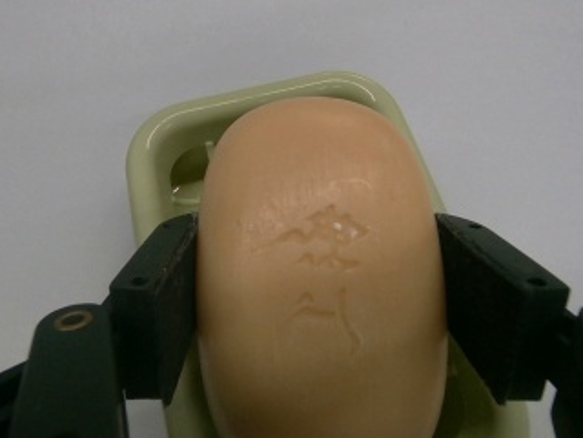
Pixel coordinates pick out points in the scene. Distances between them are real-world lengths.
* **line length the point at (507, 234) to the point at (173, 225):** 11.9 centimeters
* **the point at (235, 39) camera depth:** 16.8 centimeters
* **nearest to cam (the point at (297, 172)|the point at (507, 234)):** The point at (297, 172)
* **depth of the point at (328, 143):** 8.4 centimeters
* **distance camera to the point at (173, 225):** 8.9 centimeters
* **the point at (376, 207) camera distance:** 8.0 centimeters
